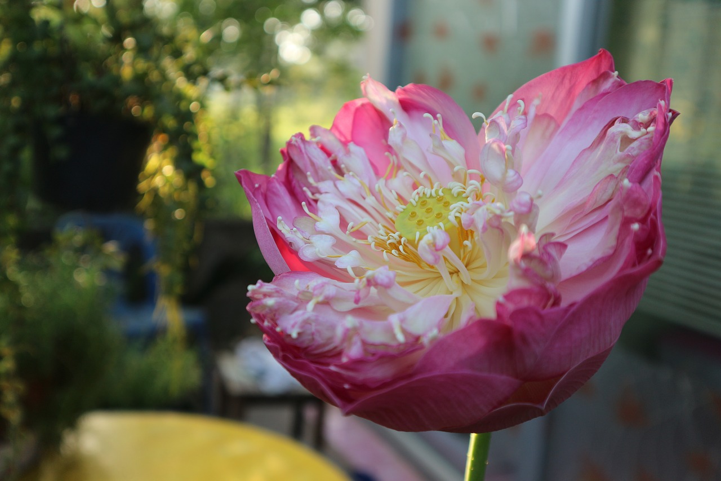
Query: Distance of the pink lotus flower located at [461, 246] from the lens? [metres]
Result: It's 0.38 m away.
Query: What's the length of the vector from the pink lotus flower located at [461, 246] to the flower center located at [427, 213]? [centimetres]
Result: 2 cm or so.
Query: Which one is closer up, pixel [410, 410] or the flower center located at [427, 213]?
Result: Going with pixel [410, 410].
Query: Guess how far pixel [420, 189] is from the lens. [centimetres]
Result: About 39 cm from the camera.
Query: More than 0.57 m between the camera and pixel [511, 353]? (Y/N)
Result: N.
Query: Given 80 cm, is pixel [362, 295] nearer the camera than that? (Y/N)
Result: Y.
